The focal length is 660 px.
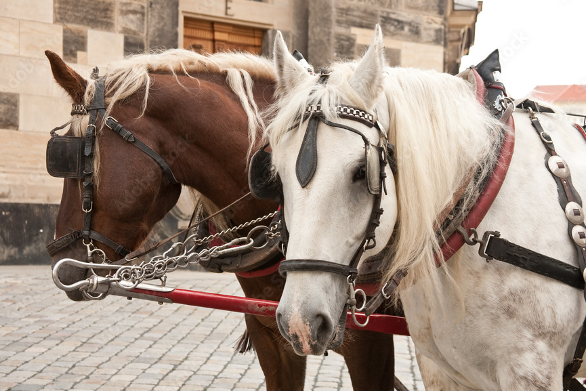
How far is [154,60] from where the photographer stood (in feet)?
8.80

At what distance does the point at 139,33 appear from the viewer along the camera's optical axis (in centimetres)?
850

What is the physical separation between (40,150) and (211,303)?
6.18 meters

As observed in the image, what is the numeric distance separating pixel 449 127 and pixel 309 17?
25.7 feet

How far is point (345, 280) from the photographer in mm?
1626

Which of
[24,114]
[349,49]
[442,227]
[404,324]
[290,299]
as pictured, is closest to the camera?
[290,299]

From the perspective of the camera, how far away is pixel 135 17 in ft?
27.7

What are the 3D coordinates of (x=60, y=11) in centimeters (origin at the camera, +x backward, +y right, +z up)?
(-803, -281, 223)

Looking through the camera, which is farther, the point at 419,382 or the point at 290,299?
the point at 419,382

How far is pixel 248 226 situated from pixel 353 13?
7.45m

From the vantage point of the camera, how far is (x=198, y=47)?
8967 millimetres

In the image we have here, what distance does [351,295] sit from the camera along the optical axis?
5.49ft

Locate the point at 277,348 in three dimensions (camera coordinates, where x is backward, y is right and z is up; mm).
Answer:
(-2738, -65, -638)

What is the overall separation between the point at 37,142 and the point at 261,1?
3.78 metres

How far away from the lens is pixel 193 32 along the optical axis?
931 centimetres

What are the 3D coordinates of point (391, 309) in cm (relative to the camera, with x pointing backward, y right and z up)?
(-253, 38, -44)

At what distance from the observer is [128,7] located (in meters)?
8.38

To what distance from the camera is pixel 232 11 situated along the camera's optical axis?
9.23 m

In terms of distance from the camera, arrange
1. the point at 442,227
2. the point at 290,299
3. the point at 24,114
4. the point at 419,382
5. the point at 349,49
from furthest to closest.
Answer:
the point at 349,49 > the point at 24,114 > the point at 419,382 > the point at 442,227 > the point at 290,299

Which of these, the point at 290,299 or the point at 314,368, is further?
the point at 314,368

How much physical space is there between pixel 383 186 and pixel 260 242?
94 centimetres

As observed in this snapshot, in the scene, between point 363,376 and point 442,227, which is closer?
point 442,227

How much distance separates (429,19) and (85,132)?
839 cm
